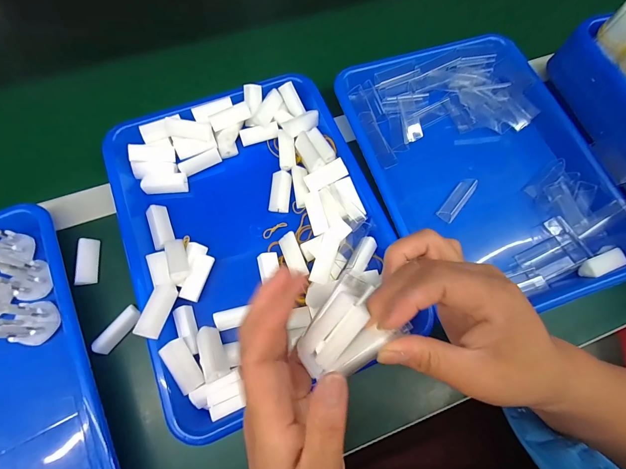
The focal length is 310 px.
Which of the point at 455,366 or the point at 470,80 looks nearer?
the point at 455,366

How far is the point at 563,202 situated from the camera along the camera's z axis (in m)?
0.34

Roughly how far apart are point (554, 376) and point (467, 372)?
0.155 ft

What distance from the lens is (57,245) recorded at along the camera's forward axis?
298 mm

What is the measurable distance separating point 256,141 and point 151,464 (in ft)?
1.10

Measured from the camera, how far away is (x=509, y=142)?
384 millimetres

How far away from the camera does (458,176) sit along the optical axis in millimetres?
365

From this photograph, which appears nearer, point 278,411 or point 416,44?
point 278,411

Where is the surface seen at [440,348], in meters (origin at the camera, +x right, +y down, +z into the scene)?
(0.071, 0.064, 0.172)

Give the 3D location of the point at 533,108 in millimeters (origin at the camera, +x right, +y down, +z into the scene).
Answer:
(273, -156, 381)

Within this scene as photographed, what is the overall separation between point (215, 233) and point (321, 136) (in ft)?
0.52

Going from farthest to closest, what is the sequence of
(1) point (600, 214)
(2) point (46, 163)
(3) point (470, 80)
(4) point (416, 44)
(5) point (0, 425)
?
(4) point (416, 44)
(2) point (46, 163)
(3) point (470, 80)
(1) point (600, 214)
(5) point (0, 425)

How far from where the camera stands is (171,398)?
258mm

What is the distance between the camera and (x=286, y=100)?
365mm

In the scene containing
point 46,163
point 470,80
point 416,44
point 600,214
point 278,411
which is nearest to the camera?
point 278,411

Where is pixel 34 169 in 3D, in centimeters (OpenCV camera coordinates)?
(-109.4, -25.4, 120.5)

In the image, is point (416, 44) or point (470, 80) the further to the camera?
point (416, 44)

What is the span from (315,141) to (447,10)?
141.0 cm

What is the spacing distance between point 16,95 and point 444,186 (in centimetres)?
162.7

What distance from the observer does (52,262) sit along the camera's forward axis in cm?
29.0

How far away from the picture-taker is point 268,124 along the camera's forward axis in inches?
13.98

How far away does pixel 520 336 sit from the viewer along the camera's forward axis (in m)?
0.16

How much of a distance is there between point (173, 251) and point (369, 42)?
1696 mm
